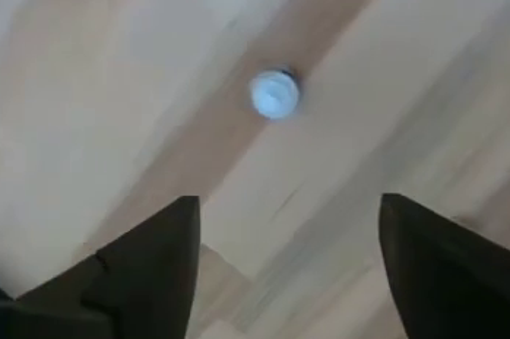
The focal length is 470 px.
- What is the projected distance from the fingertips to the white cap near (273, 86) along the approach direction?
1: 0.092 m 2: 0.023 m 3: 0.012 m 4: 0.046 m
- 1
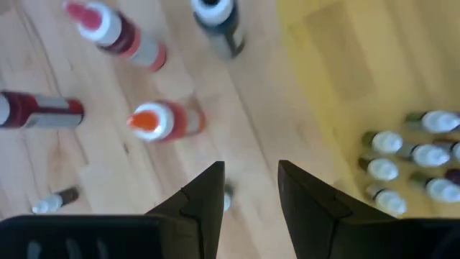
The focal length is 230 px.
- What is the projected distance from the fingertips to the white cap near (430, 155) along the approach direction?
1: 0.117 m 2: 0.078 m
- 2
